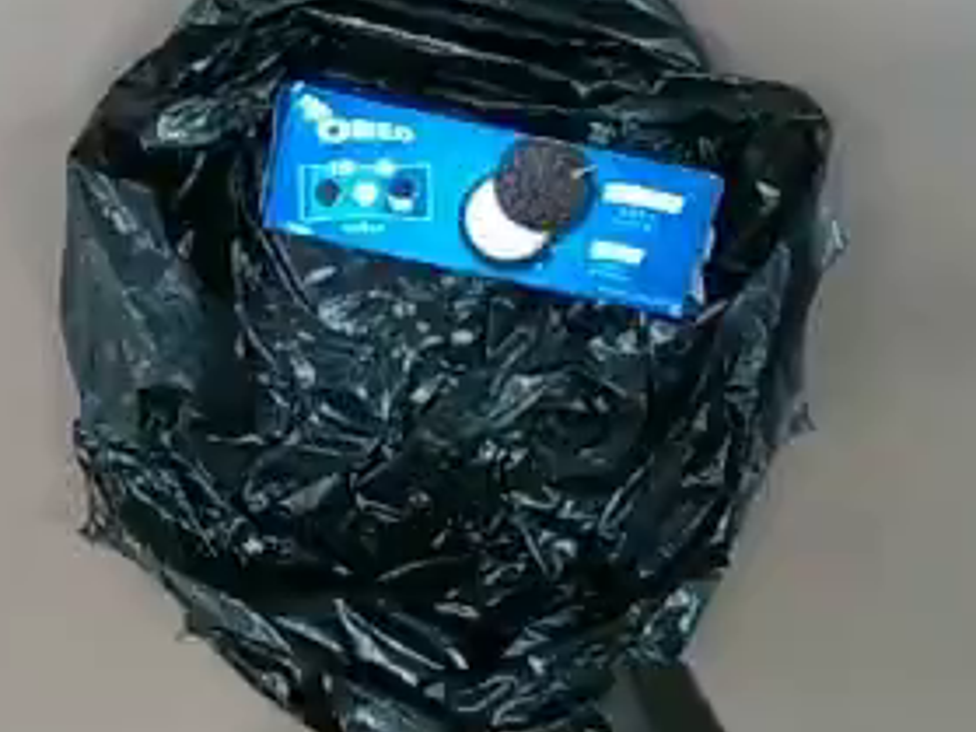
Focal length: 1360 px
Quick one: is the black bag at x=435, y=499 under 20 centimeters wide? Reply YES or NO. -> NO
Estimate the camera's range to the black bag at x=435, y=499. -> Approximately 63.4 centimeters.
